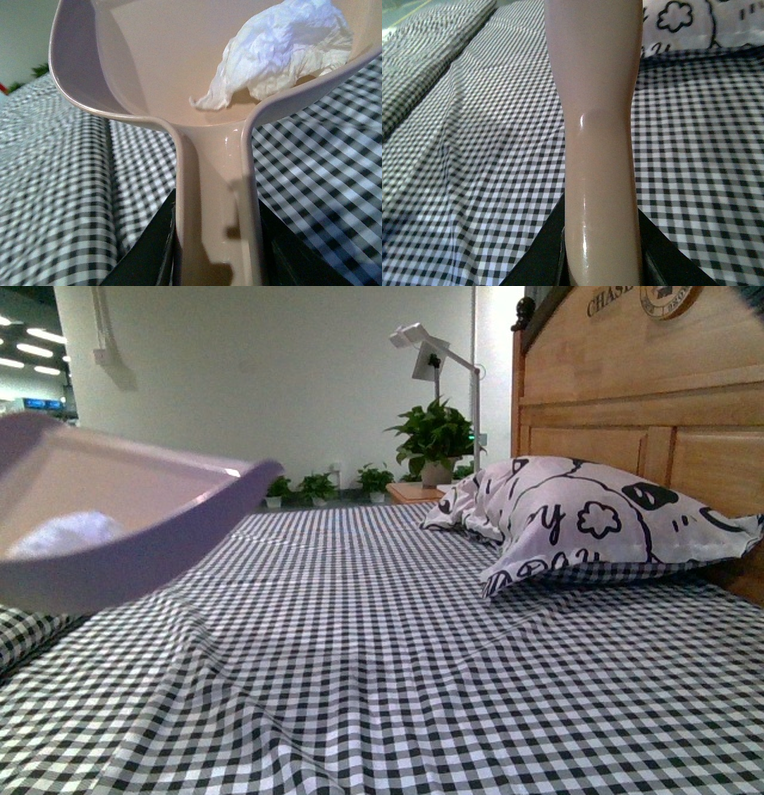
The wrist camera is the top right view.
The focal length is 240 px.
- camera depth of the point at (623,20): 3 in
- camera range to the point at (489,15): 46 in
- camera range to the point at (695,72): 20 in
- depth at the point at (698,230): 12 in
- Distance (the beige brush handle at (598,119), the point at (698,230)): 12 in
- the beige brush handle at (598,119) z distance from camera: 3 in
